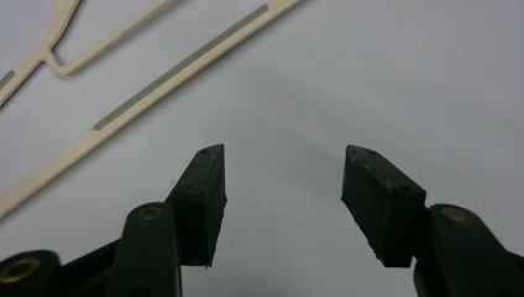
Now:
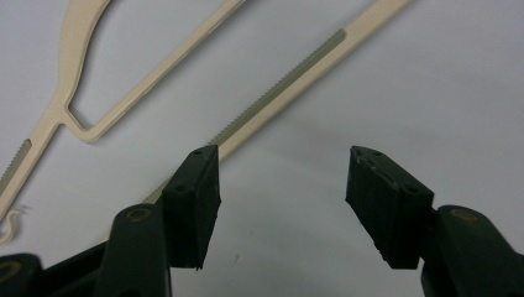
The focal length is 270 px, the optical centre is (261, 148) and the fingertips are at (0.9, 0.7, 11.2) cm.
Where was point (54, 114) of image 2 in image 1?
[39, 52]
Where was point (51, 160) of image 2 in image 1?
[27, 89]
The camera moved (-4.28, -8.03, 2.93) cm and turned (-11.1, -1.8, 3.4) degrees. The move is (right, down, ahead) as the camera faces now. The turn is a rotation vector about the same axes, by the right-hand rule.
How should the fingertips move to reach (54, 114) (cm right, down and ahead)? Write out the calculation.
In image 1: (39, 52)
Lens distortion: small
With the camera's turn undone = (39, 52) rotated by (11.1, 1.8, -3.4) degrees = (27, 6)
Shift in y = 6 - 114 = -108 px
Pixels from centre = 6 - 148 = -142 px
Depth = (focal length · move down - pixels from centre · move ahead) / shift = (270 · (-8.03) - (-142) · 2.93) / (-108) = (-2168.1 - (-416.06)) / (-108) = -1752.04 / (-108) = 16.2 cm
Right of the camera ≈ -12.6 cm
Down from the camera ≈ -2.0 cm
From the fingertips = (right, down, depth) - fingertips = (-12.6, -2.0, 16.2) - (0.9, 0.7, 11.2) = (-13.5, -2.7, 5.0) cm
Between the fingers? no
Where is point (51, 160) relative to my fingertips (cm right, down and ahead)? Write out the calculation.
In image 1: (27, 89)
Lens distortion: small
With the camera's turn undone = (27, 89) rotated by (11.1, 1.8, -3.4) degrees = (24, 48)
Shift in y = 48 - 160 = -112 px
Pixels from centre = 48 - 148 = -100 px
Depth = (focal length · move down - pixels from centre · move ahead) / shift = (270 · (-8.03) - (-100) · 2.93) / (-112) = (-2168.1 - (-293)) / (-112) = -1875.1 / (-112) = 16.7 cm
Right of the camera ≈ -13.2 cm
Down from the camera ≈ 0.8 cm
From the fingertips = (right, down, depth) - fingertips = (-13.2, 0.8, 16.7) - (0.9, 0.7, 11.2) = (-14.1, 0.1, 5.5) cm
Between the fingers? no
